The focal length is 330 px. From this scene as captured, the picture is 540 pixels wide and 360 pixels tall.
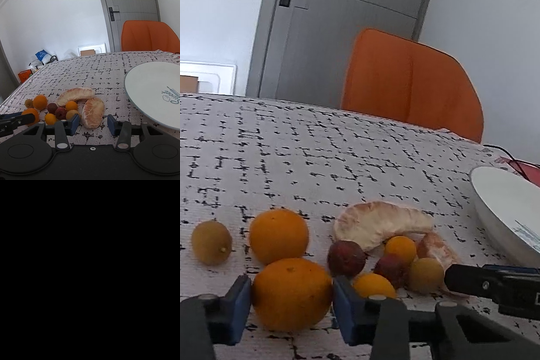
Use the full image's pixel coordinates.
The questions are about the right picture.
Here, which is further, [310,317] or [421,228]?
[421,228]

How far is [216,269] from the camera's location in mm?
175

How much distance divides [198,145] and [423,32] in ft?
5.57

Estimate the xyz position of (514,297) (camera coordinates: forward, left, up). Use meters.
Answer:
(0.146, -0.082, -0.057)

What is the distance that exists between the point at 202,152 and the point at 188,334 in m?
0.25

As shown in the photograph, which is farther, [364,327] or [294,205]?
[294,205]

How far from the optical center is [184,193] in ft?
0.72

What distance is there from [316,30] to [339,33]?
0.413 feet

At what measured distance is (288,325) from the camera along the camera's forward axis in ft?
0.45

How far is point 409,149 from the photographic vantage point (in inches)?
17.83

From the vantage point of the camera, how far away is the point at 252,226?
0.620 feet

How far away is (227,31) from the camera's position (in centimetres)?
139.2

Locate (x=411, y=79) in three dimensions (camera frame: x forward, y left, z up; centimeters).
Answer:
(85.8, -14.8, 27.4)

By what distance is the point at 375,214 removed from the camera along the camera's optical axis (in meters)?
0.25

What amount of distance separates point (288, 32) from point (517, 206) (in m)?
1.45

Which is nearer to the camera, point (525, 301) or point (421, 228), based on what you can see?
point (525, 301)

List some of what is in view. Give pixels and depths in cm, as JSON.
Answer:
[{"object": "big round orange", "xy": [291, 293], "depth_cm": 13.6}]

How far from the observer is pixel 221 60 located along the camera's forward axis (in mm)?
1456
